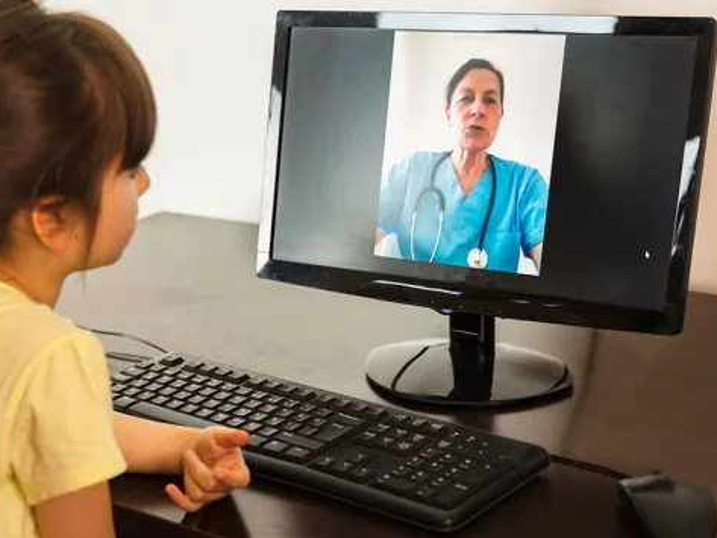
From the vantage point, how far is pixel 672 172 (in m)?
1.13

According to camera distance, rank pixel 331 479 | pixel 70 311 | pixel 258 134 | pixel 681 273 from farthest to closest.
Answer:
pixel 258 134 > pixel 70 311 > pixel 681 273 > pixel 331 479

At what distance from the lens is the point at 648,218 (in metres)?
1.15

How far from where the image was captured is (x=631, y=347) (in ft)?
4.39

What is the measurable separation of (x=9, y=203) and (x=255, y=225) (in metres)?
0.94

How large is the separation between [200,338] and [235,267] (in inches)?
12.2

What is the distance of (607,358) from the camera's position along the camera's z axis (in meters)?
1.30

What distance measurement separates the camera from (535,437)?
1.09 meters

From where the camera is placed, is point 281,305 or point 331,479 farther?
point 281,305

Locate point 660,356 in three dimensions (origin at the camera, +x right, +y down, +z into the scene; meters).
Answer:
(0.33, 0.10, 1.30)

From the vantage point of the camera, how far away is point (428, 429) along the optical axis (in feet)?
3.39

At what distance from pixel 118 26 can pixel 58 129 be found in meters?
1.05

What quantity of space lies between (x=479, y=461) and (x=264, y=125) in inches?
36.0

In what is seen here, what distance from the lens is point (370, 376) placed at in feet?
4.02

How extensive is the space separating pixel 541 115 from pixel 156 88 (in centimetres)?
88

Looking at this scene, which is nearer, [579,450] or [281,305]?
[579,450]

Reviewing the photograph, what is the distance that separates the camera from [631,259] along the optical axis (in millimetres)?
1149

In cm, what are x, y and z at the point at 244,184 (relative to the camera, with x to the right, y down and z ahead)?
(-18, -13, 183)

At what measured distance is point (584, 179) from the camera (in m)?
1.17

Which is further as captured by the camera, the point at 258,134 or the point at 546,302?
the point at 258,134

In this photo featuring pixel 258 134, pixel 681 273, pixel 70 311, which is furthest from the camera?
pixel 258 134

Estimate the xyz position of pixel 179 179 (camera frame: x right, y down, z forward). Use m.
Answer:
(-0.29, -0.15, 1.90)

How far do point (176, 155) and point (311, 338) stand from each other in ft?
2.13
